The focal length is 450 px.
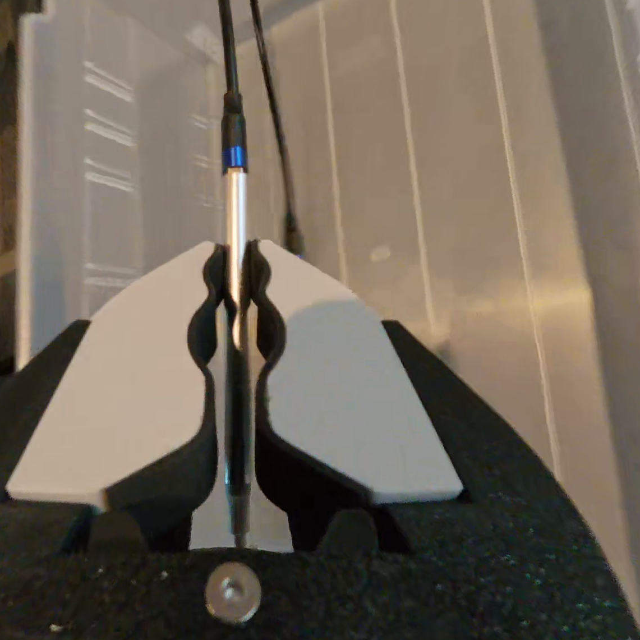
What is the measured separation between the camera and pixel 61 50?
17.0 cm

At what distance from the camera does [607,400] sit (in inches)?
6.69

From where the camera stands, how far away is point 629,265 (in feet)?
0.547

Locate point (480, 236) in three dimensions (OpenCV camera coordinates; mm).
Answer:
(58, -34, 186)

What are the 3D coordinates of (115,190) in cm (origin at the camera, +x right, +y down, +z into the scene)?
(-9.6, -6.1, 19.1)

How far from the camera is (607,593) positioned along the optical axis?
6.2 centimetres

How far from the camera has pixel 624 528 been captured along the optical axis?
0.169 metres

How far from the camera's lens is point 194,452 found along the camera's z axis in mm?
69

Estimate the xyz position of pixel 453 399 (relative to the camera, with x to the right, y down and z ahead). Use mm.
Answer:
(21, 12, 83)

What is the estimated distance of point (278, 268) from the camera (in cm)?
11.0

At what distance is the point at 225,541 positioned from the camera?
225mm

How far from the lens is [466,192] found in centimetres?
18.8
